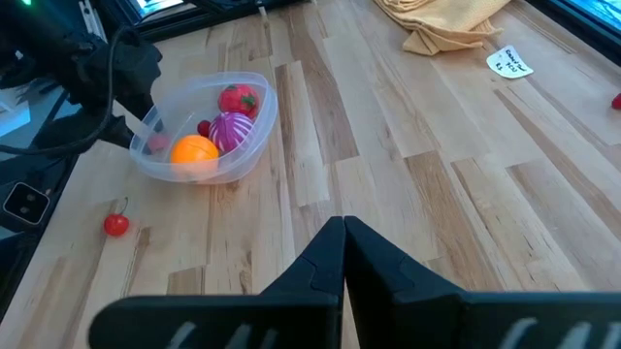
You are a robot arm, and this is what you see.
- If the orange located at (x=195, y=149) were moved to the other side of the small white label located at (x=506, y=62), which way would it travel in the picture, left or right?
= right
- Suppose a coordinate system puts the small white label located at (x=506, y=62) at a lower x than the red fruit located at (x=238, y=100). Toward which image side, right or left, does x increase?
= left
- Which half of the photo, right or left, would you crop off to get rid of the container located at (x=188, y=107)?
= left
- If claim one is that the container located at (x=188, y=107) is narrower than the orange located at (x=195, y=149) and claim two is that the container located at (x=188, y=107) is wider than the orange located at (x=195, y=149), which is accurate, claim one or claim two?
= claim two
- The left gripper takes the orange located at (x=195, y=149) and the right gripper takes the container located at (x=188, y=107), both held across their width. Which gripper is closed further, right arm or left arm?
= left arm
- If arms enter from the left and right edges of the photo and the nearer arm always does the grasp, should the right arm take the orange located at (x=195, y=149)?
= no
